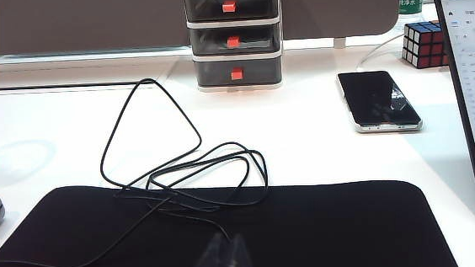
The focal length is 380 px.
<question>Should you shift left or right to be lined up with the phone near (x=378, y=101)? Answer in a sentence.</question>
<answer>To line up with the phone near (x=378, y=101), the gripper must shift right.</answer>
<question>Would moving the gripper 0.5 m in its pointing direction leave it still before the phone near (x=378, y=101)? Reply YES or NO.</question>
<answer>NO.</answer>
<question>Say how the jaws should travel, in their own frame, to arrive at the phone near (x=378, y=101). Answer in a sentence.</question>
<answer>Using the gripper's own axes, the move from the fingertips to the phone near (x=378, y=101) is 0.147 m right, 0.174 m down and 0.360 m forward.</answer>
